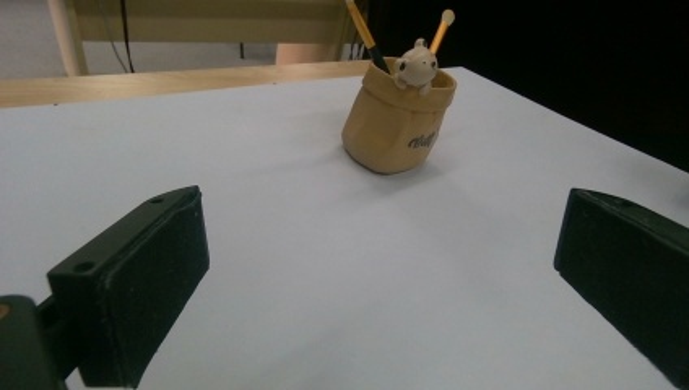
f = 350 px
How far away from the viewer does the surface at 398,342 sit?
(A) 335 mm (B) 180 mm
B
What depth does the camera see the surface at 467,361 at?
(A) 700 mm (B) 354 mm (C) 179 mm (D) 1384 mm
C
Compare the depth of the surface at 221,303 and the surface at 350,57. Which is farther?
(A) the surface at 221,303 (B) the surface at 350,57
B
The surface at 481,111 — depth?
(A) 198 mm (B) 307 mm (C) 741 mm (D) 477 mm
D
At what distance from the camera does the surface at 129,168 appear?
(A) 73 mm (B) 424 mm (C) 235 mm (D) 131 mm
C
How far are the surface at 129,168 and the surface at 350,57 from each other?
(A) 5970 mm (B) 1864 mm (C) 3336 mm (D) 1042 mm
B
